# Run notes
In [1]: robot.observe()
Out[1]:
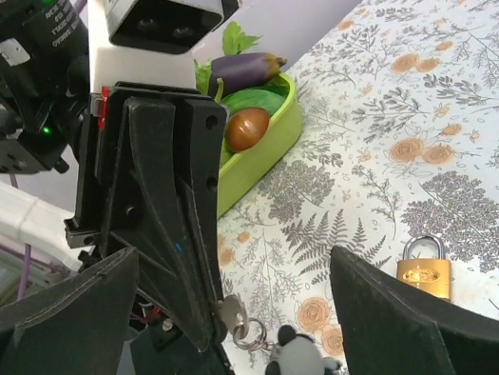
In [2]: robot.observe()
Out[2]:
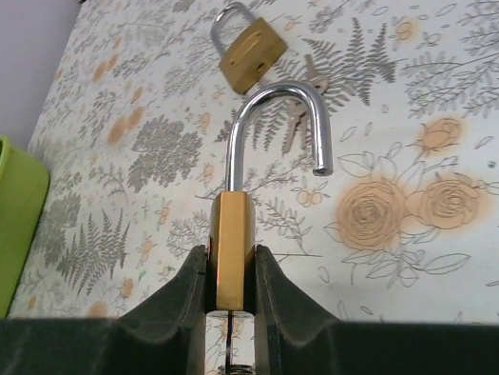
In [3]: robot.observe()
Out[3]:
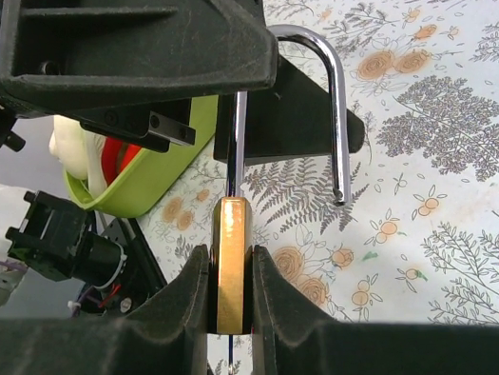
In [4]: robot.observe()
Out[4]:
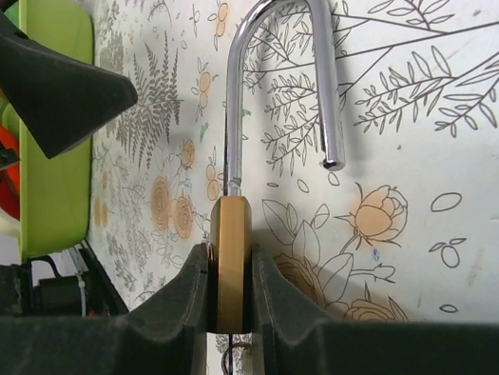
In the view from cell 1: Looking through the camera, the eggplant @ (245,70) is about 0.60 meters away.
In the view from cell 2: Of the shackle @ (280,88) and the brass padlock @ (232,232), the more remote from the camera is the shackle.
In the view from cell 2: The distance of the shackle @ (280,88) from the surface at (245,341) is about 0.17 meters.
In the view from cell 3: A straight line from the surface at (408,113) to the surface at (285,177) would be 0.13 meters long.
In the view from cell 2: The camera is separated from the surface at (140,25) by 0.55 meters.
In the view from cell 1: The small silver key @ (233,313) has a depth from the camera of 0.17 meters.
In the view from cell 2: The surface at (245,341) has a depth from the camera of 0.24 meters.
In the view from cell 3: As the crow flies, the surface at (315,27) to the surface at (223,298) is 0.49 meters.
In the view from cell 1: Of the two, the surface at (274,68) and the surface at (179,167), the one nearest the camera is the surface at (179,167).
